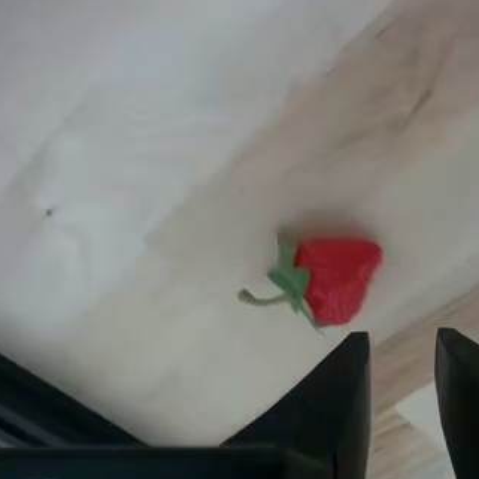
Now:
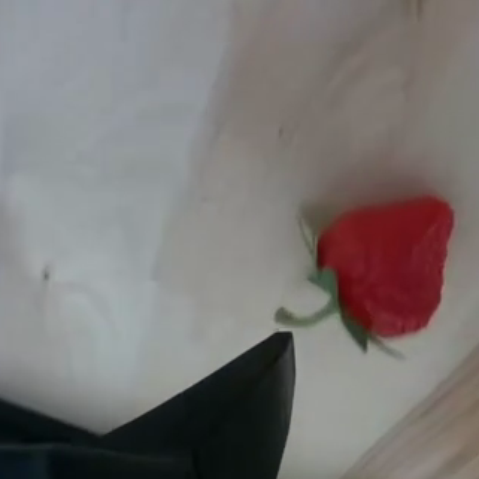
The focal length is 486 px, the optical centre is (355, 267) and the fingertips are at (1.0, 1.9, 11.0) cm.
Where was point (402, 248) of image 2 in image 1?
[353, 268]
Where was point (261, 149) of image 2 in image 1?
[268, 180]
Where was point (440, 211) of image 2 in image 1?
[376, 252]
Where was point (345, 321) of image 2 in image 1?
[296, 308]
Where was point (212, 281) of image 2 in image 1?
[193, 257]
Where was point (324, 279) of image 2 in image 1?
[296, 276]
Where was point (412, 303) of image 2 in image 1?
[346, 305]
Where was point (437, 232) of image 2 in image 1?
[372, 264]
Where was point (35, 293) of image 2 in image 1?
[29, 223]
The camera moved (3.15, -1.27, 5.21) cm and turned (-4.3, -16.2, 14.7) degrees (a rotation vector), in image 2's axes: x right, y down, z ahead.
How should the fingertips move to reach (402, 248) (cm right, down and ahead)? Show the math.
Same point in image 1: (353, 268)
Lens distortion: small
With the camera's turn undone = (353, 268) rotated by (4.3, 16.2, -14.7) degrees = (488, 213)
Disparity in x = 488 − 402 = 86 px
Pixels from centre = 488 − 355 = 133 px
Depth = (focal length × move right − pixels from centre × move ahead) / disparity = (486 × 3.15 − 133 × 5.21) / 86 = (1530.9 − 692.93) / 86 = 837.97 / 86 = 9.7 cm
Right of the camera = (x − centre x) × depth / focal length = (402 − 355) × 9.7 / 486 = 0.9 cm
Down from the camera = (y − centre y) × depth / focal length = (248 − 267) × 9.7 / 486 = -0.4 cm
From the fingertips = (right, down, depth) − fingertips = (0.9, -0.4, 9.7) − (1.0, 1.9, 11.0) = (-0.1, -2.3, -1.3) cm
Between the fingers? no
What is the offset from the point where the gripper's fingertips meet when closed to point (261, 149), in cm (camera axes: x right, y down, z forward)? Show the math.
Same point in image 1: (268, 180)
Lens distortion: small
With the camera's turn undone = (268, 180) rotated by (4.3, 16.2, -14.7) degrees = (381, 151)
Disparity in x = 381 − 261 = 120 px
Pixels from centre = 381 − 355 = 26 px
Depth = (focal length × move right − pixels from centre × move ahead) / disparity = (486 × 3.15 − 26 × 5.21) / 120 = (1530.9 − 135.46) / 120 = 1395.44 / 120 = 11.6 cm
Right of the camera = (x − centre x) × depth / focal length = (261 − 355) × 11.6 / 486 = -2.2 cm
Down from the camera = (y − centre y) × depth / focal length = (149 − 267) × 11.6 / 486 = -2.8 cm
From the fingertips = (right, down, depth) − fingertips = (-2.2, -2.8, 11.6) − (1.0, 1.9, 11.0) = (-3.2, -4.7, 0.6) cm
Between the fingers? no
